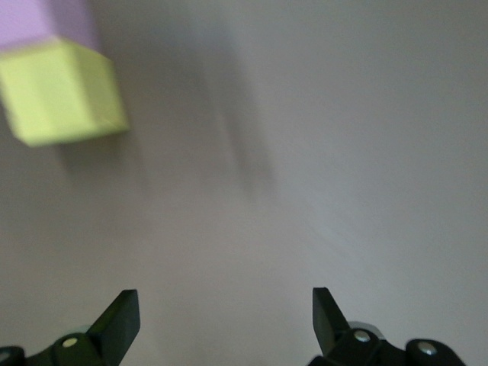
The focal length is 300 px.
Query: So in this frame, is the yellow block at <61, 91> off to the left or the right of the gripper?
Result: left
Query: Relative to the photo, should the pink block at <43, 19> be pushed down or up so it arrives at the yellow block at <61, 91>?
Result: down
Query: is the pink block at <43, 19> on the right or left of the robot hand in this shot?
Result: left
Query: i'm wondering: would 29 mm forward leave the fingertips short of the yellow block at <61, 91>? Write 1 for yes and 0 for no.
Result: 1
